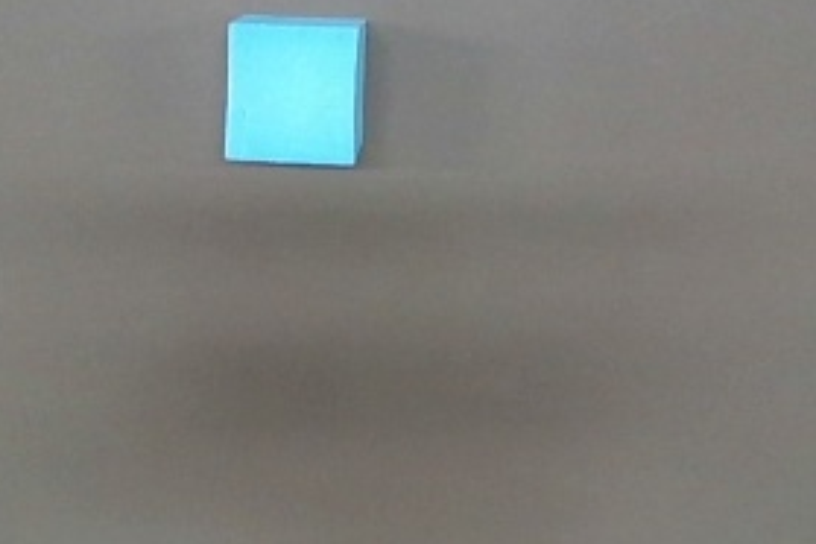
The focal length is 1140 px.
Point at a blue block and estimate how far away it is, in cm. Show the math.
Location: (293, 71)
Edges: (293, 161), (297, 18)
Size in pixels = √((297 - 293)² + (161 - 18)²) = 143 px
Physical size ≈ 6.4 cm
Depth = focal length × physical size / size in pixels = 1140 × 6.4 / 143 = 51.0 cm
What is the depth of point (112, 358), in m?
0.596
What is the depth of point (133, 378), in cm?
59.9
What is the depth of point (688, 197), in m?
0.577
